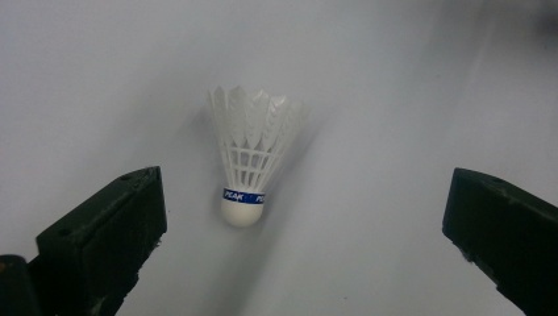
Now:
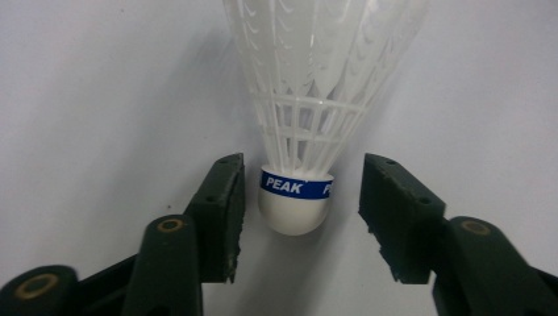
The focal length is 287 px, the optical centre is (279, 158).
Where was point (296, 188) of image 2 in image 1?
[240, 197]
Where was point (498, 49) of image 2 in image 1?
[375, 119]
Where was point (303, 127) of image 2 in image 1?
[243, 163]
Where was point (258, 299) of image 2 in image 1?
[222, 270]
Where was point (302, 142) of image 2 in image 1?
[243, 172]
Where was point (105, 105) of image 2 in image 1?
[136, 151]
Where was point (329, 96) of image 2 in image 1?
[255, 148]
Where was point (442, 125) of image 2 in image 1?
[340, 165]
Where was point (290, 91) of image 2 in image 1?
[236, 145]
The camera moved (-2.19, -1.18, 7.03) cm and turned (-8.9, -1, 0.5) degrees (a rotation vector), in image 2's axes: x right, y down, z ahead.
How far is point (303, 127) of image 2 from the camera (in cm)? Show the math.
Same point in image 1: (243, 163)
Lens distortion: small
With the camera's turn undone = (243, 163) rotated by (8.9, 1, -0.5) degrees = (248, 118)
Disparity in x = 248 - 303 = -55 px
Pixels from centre = 248 - 279 = -31 px
Depth = (focal length * move right - pixels from centre * move ahead) / disparity = (287 * (-2.19) - (-31) * 7.03) / (-55) = (-628.53 - (-217.93)) / (-55) = -410.6 / (-55) = 7.5 cm
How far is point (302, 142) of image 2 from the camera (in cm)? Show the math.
Same point in image 1: (243, 172)
Lens distortion: small
With the camera's turn undone = (243, 172) rotated by (8.9, 1, -0.5) degrees = (248, 128)
Disparity in x = 248 - 302 = -54 px
Pixels from centre = 248 - 279 = -31 px
Depth = (focal length * move right - pixels from centre * move ahead) / disparity = (287 * (-2.19) - (-31) * 7.03) / (-54) = (-628.53 - (-217.93)) / (-54) = -410.6 / (-54) = 7.6 cm
